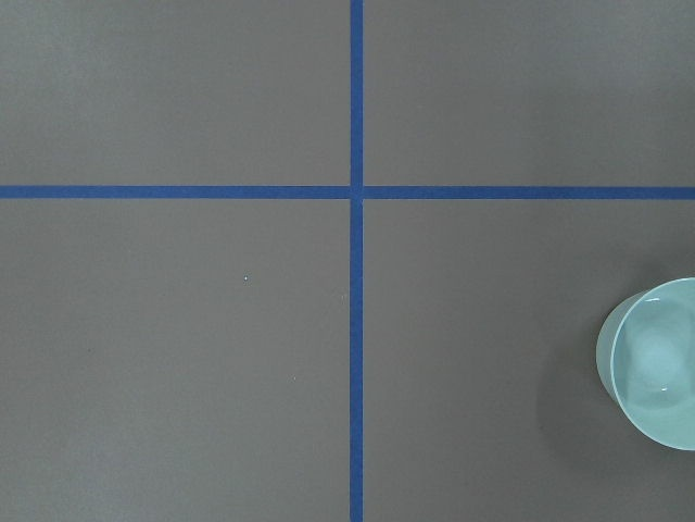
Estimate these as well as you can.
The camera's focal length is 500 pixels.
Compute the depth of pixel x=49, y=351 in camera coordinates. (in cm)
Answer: Approximately 39.2 centimetres.
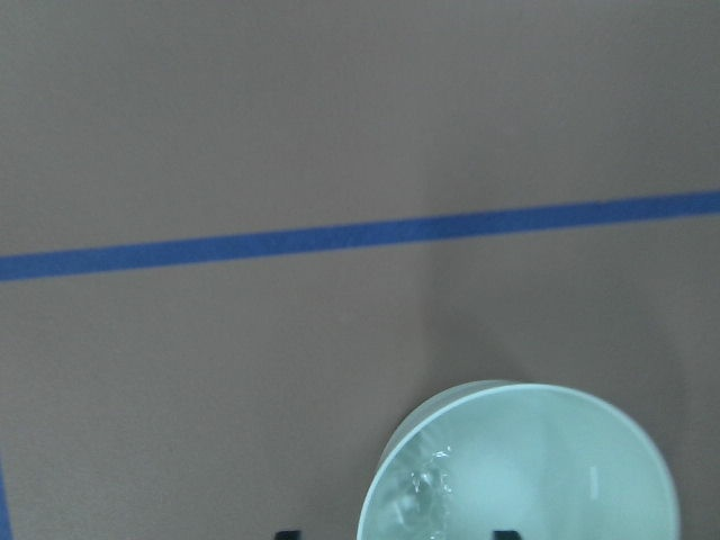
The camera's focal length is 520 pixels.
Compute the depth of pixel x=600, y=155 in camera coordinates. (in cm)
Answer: Approximately 22.8 centimetres.
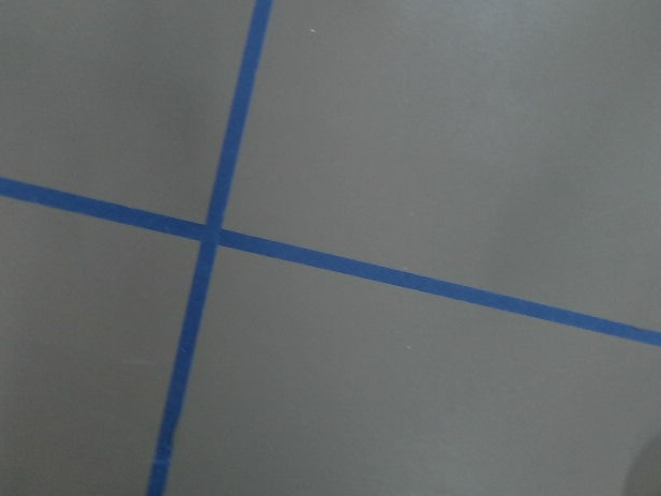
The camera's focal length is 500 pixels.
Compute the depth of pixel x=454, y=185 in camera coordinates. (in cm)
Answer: Approximately 32.6 centimetres.
